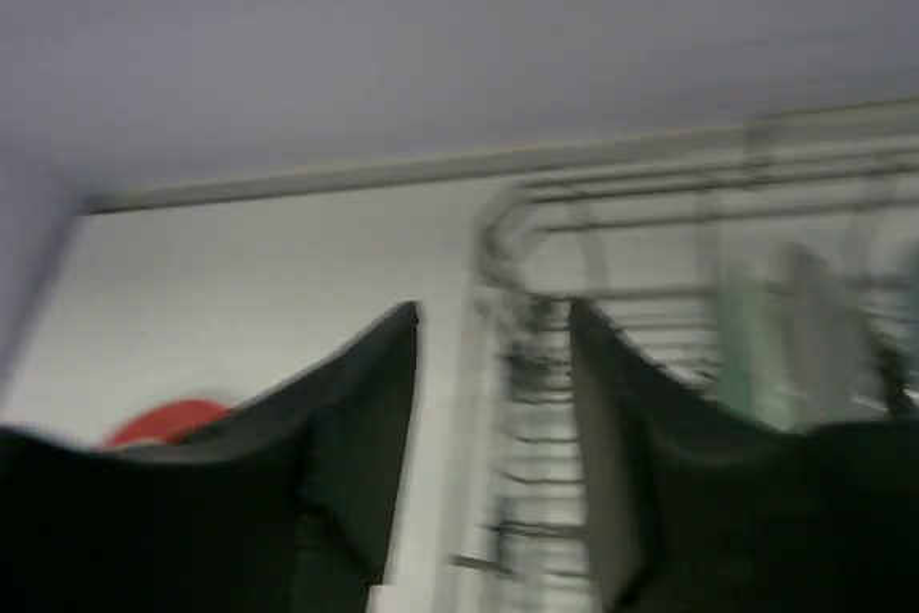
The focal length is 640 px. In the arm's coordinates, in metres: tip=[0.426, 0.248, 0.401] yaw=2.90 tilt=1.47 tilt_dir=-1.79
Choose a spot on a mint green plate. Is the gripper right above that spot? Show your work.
Mint green plate: at (754, 333)
Going straight down, the gripper lands at: (653, 541)
Gap right in the picture ≈ 0.096 m
Gap up in the picture ≈ 0.139 m
Picture right, in the arm's axes = (cos(yaw), sin(yaw)) = (cos(2.90), sin(2.90)) = (-0.971, 0.239)
Picture up, in the arm's axes = (-sin(yaw), cos(yaw)) = (-0.239, -0.971)
Move = gap right × picture right + gap up × picture up = 0.096 × (-0.971, 0.239) + 0.139 × (-0.239, -0.971) = (-0.126, -0.112) m
New position = tip + move = (0.426, 0.248) + (-0.126, -0.112) = (0.300, 0.136) m
Length of the move = √((-0.126)² + (-0.112)²) = 0.169 m
Lined up (within 0.02 m)? 0.169 ≥ 0.02, so no
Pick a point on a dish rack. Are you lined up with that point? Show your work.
Dish rack: at (641, 189)
Going straight down, the gripper lands at: (653, 541)
Gap right in the picture ≈ 0.027 m
Gap up in the picture ≈ 0.283 m
Picture right, in the arm's axes = (cos(yaw), sin(yaw)) = (cos(2.90), sin(2.90)) = (-0.971, 0.239)
Picture up, in the arm's axes = (-sin(yaw), cos(yaw)) = (-0.239, -0.971)
Move = gap right × picture right + gap up × picture up = 0.027 × (-0.971, 0.239) + 0.283 × (-0.239, -0.971) = (-0.094, -0.268) m
New position = tip + move = (0.426, 0.248) + (-0.094, -0.268) = (0.332, -0.020) m
Length of the move = √((-0.094)² + (-0.268)²) = 0.284 m
Lined up (within 0.02 m)? 0.284 ≥ 0.02, so no
